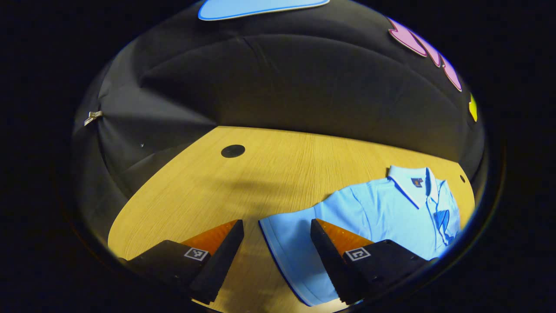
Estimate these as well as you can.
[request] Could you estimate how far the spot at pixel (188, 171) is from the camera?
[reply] 22.3 centimeters
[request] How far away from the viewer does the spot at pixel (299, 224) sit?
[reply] 14.7 centimeters
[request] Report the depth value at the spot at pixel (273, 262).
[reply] 10.8 centimeters
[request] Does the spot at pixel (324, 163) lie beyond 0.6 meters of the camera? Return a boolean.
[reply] False
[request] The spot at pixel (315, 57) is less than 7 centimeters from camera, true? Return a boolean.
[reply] False
